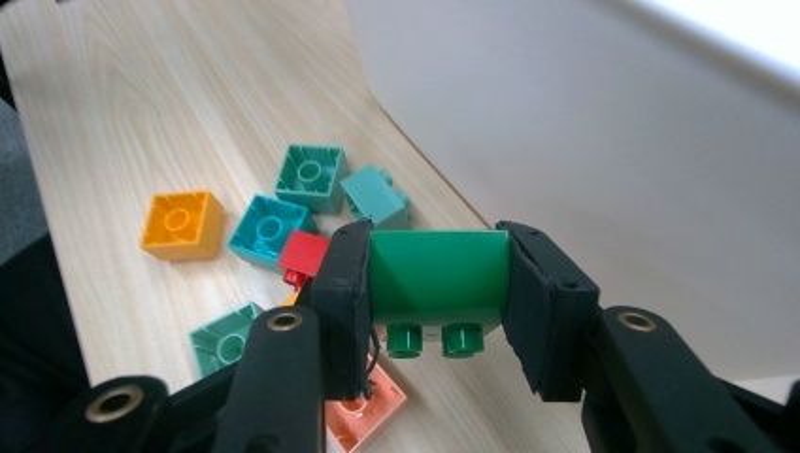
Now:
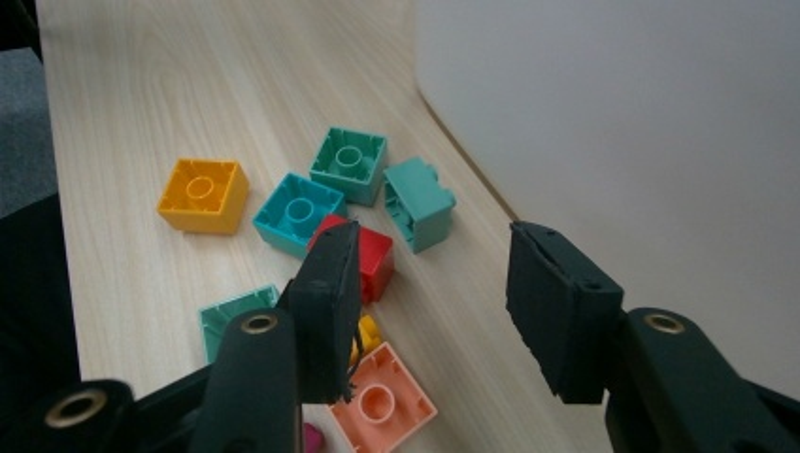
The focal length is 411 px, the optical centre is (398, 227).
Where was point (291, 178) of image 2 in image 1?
[259, 199]
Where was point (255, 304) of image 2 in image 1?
[240, 320]
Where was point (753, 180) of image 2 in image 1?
[623, 174]
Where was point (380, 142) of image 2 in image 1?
[336, 153]
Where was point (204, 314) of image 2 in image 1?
[195, 336]
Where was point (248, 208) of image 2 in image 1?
[224, 232]
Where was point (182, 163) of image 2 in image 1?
[157, 199]
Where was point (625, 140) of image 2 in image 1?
[530, 141]
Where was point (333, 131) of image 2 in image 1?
[292, 148]
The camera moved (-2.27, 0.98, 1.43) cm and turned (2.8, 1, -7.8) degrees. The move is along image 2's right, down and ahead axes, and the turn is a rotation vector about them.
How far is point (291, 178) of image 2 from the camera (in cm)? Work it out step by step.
Match in image 1: (259, 199)
Lens distortion: small
Corrected for the turn = (259, 199) rotated by (-2.8, -1, 7.8) degrees = (255, 200)
Parallax in x = 255 - 291 = -36 px
Pixels from centre = 255 - 398 = -143 px
Depth = (focal length * move right - pixels from centre * move ahead) / parallax = (411 * (-2.27) - (-143) * 1.43) / (-36) = (-932.97 - (-204.49)) / (-36) = -728.48 / (-36) = 20.2 cm
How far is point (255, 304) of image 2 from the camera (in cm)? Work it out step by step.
Match in image 1: (240, 320)
Lens distortion: small
Corrected for the turn = (240, 320) rotated by (-2.8, -1, 7.8) degrees = (217, 319)
Parallax in x = 217 - 255 = -38 px
Pixels from centre = 217 - 398 = -181 px
Depth = (focal length * move right - pixels from centre * move ahead) / parallax = (411 * (-2.27) - (-181) * 1.43) / (-38) = (-932.97 - (-258.83)) / (-38) = -674.14 / (-38) = 17.7 cm
